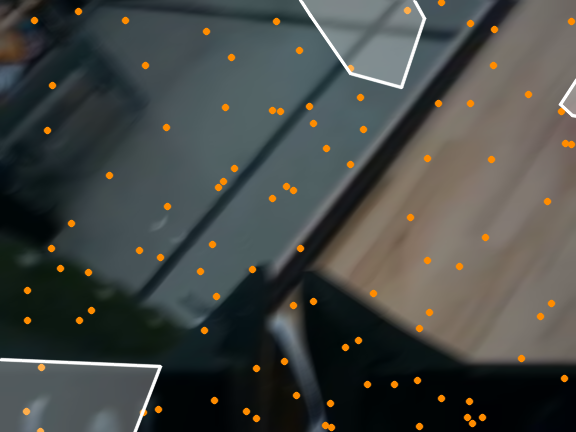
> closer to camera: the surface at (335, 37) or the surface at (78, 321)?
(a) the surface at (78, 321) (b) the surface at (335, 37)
a
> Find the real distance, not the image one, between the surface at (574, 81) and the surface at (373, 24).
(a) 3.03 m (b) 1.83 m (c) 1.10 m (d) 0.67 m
b
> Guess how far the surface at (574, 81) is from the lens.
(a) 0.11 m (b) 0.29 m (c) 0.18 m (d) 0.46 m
d
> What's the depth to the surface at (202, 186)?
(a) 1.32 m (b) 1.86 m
b
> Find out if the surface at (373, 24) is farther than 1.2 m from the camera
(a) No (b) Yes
b
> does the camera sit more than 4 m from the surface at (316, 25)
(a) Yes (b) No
b
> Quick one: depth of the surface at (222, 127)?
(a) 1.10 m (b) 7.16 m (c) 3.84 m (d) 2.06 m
d
